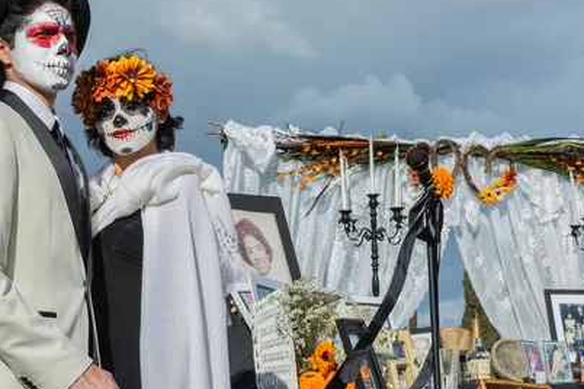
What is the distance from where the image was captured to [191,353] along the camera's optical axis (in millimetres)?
2216

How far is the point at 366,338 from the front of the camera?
3.14 m

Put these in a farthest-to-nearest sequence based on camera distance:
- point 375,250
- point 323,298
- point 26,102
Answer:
point 375,250 → point 323,298 → point 26,102

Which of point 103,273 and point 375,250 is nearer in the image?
point 103,273

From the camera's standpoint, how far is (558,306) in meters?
7.05

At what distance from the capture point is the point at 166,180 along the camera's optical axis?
2348 millimetres

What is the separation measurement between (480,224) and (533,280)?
0.78 metres

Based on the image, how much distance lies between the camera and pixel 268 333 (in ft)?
11.5

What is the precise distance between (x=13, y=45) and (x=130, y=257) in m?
0.55

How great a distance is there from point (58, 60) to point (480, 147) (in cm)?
807

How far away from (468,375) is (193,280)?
10.8 feet

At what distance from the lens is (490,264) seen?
9.94 meters

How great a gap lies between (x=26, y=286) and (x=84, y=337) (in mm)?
151

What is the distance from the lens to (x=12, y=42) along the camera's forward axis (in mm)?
2091

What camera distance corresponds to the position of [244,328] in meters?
4.00

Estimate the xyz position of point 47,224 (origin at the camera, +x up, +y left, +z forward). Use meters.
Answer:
(-0.06, 0.48, 1.89)

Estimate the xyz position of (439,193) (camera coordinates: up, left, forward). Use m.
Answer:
(0.00, -0.45, 2.97)

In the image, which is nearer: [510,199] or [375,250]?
[375,250]

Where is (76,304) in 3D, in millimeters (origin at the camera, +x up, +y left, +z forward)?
(-214, 421, 1888)

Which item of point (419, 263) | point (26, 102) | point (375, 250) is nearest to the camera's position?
point (26, 102)

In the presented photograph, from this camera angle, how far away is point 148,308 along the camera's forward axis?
2.18 m

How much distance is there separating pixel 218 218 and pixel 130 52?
523 mm
